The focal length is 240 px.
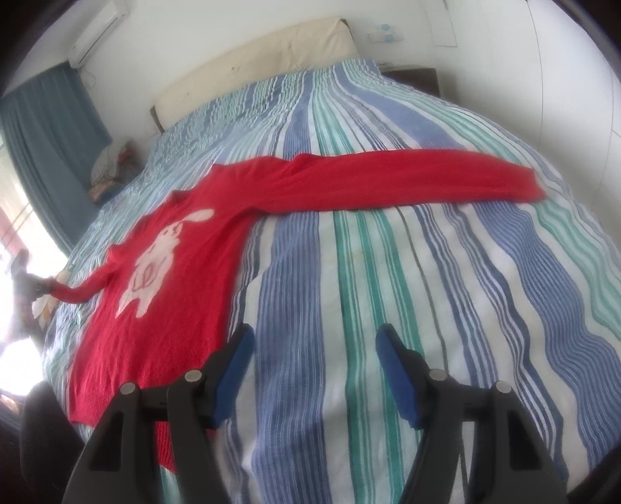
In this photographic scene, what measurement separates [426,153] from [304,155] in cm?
18.1

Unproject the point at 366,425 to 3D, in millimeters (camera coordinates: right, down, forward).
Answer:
(31, 96, 116)

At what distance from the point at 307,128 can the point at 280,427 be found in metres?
0.518

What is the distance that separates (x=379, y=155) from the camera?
27.9 cm

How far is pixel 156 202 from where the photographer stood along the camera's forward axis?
1.780ft

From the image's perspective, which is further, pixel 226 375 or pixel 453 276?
pixel 453 276

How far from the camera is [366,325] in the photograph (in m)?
0.159

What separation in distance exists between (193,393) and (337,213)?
0.701 feet

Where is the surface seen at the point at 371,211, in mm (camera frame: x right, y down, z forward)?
(57, -54, 228)

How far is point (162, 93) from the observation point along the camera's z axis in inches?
50.36

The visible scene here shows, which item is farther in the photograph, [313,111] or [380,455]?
[313,111]

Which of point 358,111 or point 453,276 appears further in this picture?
point 358,111

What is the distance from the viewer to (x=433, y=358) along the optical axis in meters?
0.126

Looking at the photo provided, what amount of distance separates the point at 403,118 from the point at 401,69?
4.025 ft

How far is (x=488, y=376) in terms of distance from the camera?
0.332 feet

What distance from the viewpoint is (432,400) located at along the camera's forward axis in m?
0.063

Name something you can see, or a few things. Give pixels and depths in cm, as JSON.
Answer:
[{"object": "striped bed", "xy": [388, 271], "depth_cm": 18.0}, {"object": "red sweater", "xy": [186, 271], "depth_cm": 25.3}]

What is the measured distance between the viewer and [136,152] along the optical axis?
1745mm
